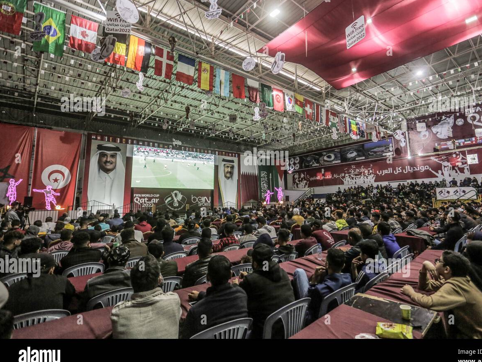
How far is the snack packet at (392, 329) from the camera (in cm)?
128.8
